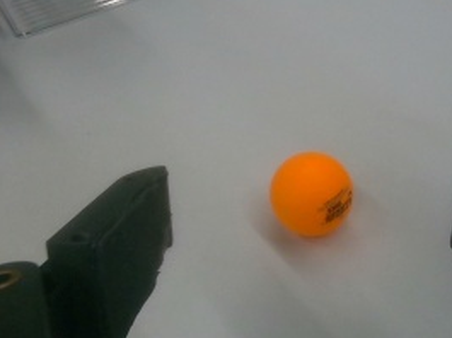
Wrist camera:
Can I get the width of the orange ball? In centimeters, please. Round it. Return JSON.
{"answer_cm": 4}

